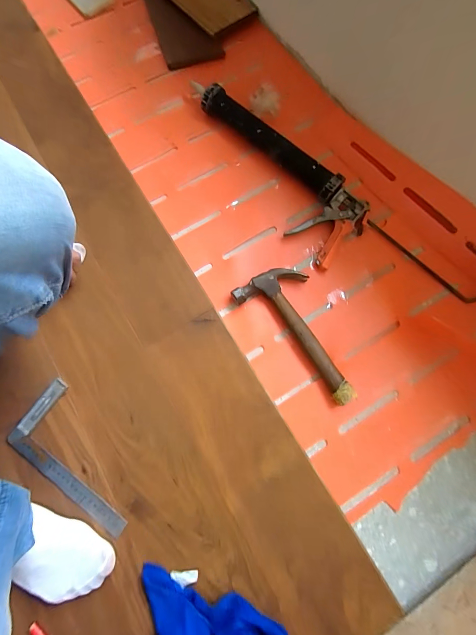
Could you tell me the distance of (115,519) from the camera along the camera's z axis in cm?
48.1

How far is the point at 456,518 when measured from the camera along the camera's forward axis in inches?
20.59

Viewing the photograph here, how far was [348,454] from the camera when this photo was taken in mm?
544

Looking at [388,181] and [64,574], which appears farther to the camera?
[388,181]

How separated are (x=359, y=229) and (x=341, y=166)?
17.3cm

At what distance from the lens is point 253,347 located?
1.865ft

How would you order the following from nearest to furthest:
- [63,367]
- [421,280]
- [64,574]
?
[64,574] < [63,367] < [421,280]

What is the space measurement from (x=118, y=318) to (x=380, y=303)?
0.511 meters

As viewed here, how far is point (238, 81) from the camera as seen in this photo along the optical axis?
68.8 cm

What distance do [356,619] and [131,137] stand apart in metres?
0.986

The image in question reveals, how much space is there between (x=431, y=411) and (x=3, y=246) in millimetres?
650

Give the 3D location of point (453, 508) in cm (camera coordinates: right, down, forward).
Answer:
(34.9, 30.8, 52.6)

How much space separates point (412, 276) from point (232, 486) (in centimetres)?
52.0

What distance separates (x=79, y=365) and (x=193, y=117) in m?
0.615

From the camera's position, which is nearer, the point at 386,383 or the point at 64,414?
the point at 64,414

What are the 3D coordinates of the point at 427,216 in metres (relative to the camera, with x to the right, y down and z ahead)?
(0.383, -0.211, 0.603)

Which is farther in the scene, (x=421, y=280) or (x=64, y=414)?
(x=421, y=280)

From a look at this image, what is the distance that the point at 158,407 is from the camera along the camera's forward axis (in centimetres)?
52.4

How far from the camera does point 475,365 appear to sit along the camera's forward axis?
555 mm

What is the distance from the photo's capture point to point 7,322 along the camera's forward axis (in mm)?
212

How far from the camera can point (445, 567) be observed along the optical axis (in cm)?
50.8

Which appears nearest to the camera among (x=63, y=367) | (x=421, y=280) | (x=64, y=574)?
(x=64, y=574)

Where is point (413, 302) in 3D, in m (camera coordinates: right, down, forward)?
(0.341, -0.035, 0.591)
